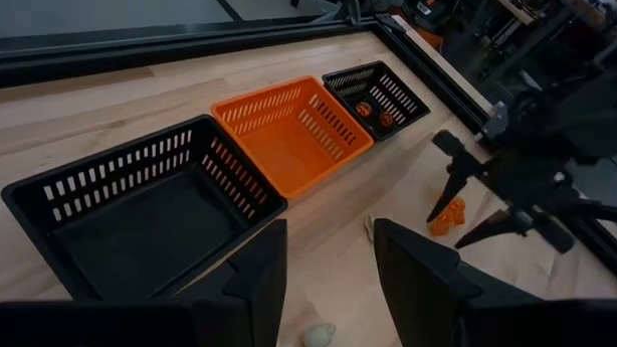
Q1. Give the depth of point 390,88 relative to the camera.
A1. 517 millimeters.

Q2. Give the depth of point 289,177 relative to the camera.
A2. 366 millimeters.

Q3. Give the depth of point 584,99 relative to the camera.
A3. 273 millimeters.

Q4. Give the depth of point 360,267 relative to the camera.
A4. 341 millimeters.

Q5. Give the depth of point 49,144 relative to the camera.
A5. 271 millimeters.

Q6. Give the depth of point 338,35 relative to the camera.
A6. 617 millimeters.

